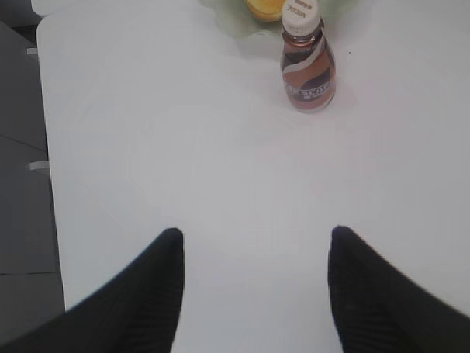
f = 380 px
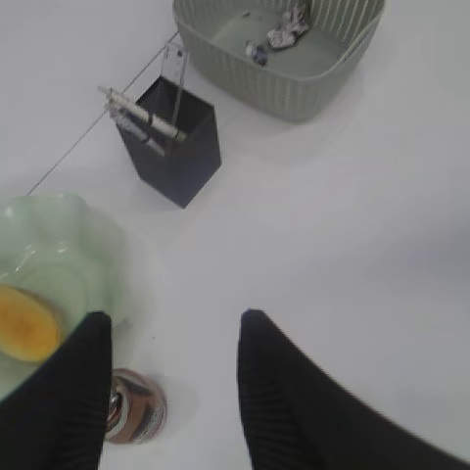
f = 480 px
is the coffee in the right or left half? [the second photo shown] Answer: Left.
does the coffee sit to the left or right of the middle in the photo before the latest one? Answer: Right.
